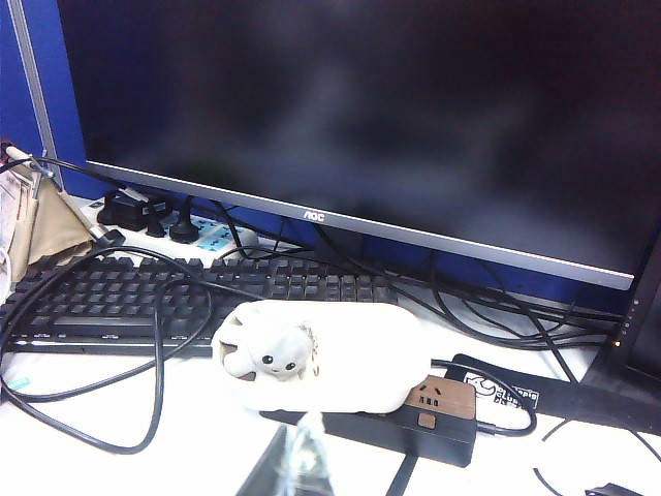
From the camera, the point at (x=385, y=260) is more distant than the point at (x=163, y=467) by 265 millimeters.
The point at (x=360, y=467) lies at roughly 405 millimeters from the camera.
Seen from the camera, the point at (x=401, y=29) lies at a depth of 401 millimeters.
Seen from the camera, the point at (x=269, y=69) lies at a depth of 457 millimeters.
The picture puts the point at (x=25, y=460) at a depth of 390 millimeters.
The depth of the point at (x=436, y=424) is 410 millimeters.
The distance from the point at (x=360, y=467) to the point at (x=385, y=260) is 309 millimeters.
